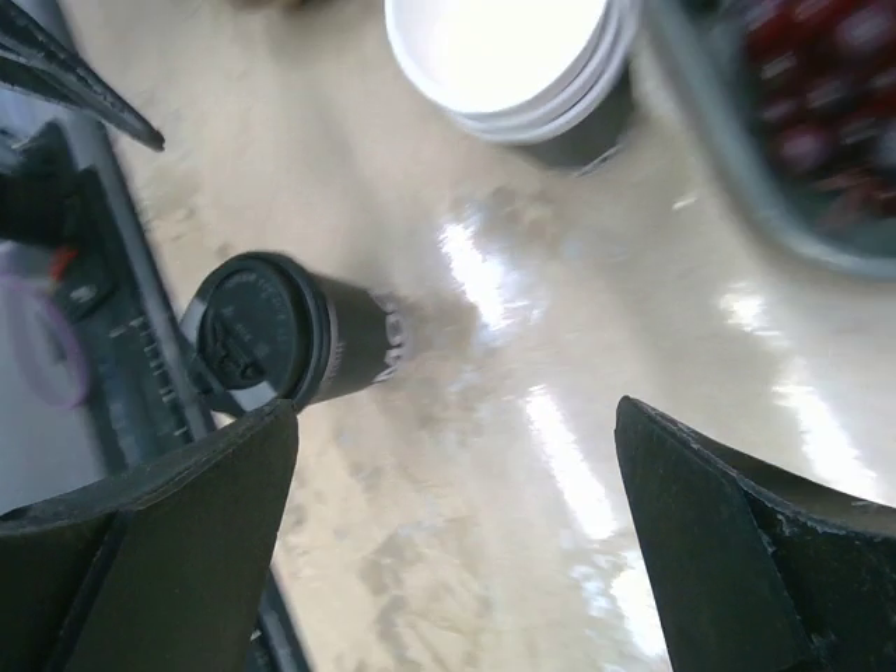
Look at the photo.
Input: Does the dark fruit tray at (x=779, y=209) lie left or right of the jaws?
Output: right
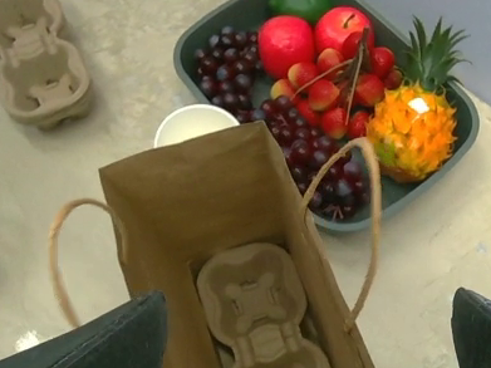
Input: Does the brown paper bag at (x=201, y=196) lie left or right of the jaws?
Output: left
